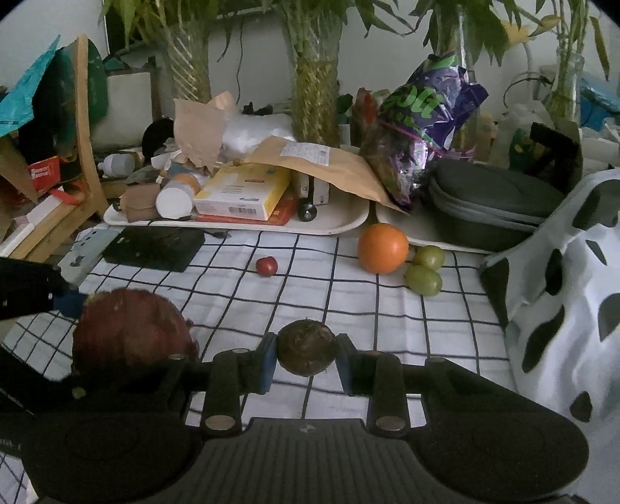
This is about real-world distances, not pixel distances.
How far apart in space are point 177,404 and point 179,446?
0.067ft

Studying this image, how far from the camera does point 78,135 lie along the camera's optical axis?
0.573 m

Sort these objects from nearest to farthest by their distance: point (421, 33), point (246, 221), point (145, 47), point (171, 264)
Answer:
point (171, 264) < point (246, 221) < point (421, 33) < point (145, 47)

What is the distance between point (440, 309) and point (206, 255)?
0.264m

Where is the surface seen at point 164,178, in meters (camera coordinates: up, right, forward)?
(0.132, -0.202, 0.368)

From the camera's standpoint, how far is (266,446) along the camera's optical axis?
48mm

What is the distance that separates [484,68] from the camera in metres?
0.611

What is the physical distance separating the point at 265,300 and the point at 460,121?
332mm

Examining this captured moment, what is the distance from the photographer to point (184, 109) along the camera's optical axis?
0.363 metres

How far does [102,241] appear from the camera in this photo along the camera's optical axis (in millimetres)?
362

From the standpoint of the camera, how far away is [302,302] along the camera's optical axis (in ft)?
0.893

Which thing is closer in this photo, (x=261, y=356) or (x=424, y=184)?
(x=261, y=356)

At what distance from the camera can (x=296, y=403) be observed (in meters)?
0.200

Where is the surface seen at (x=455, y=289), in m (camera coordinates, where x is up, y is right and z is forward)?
(-0.020, 0.155, 0.273)

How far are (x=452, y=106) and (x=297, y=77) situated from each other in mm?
232

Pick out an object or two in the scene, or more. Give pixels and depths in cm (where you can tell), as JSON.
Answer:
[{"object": "purple bag", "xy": [419, 124], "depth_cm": 30.0}, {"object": "brown envelope", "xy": [318, 163], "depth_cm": 32.6}, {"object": "yellow box", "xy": [240, 196], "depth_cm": 36.3}, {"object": "checked cloth", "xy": [310, 279], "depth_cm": 29.4}, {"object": "spotted cloth", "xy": [562, 310]}, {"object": "small brown fruit", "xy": [307, 353], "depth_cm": 12.7}]

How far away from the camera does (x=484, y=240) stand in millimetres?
273

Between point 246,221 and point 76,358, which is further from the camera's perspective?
point 246,221
